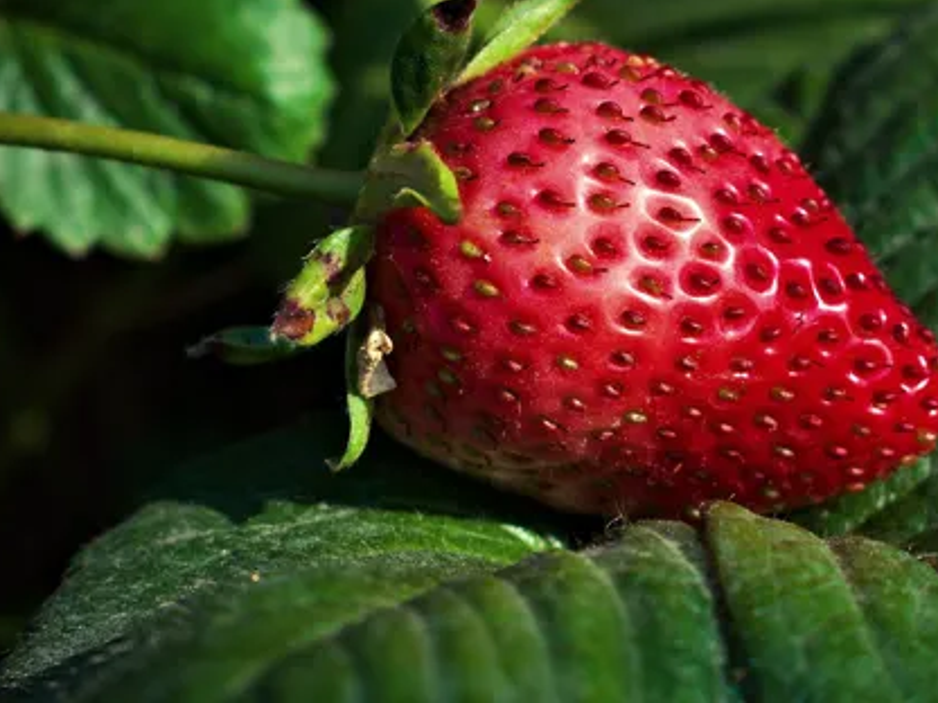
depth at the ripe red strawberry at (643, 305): 6.1 inches.
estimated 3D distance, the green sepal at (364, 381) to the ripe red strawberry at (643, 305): 0.7 inches.
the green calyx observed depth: 6.1 inches.
